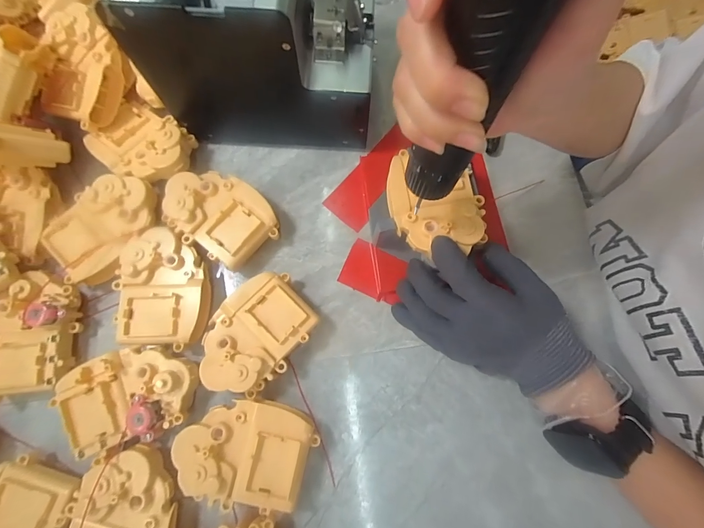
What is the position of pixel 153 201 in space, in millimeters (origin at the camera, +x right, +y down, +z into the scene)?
(-184, -58, 310)

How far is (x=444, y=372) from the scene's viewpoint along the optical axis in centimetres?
29.6

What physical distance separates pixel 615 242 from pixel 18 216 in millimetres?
514

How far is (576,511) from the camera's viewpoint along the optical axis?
0.869ft

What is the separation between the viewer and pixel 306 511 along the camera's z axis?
0.879 feet

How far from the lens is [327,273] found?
0.32 metres

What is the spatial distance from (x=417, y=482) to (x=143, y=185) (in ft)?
1.15

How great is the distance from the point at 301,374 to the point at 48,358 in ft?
0.67

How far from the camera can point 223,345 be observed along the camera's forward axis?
269 millimetres

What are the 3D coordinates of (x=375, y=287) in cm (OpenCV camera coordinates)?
(2.2, 2.1, 31.0)

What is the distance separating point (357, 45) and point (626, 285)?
0.959 ft

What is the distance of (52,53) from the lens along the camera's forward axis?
0.30m

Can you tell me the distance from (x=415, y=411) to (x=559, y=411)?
0.354 ft

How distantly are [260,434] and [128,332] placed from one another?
136mm

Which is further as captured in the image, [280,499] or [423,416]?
[423,416]

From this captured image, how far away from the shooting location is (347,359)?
0.978 ft

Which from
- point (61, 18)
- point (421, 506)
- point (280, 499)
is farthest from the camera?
point (61, 18)

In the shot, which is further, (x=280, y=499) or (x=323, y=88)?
(x=323, y=88)

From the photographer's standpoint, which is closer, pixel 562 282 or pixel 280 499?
pixel 280 499

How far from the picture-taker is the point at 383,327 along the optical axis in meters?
0.30

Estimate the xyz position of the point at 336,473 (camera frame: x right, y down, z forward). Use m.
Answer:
(-0.013, 0.171, 0.274)

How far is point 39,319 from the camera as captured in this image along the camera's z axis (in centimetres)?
26.7

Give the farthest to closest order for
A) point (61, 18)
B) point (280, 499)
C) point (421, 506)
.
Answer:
1. point (61, 18)
2. point (421, 506)
3. point (280, 499)
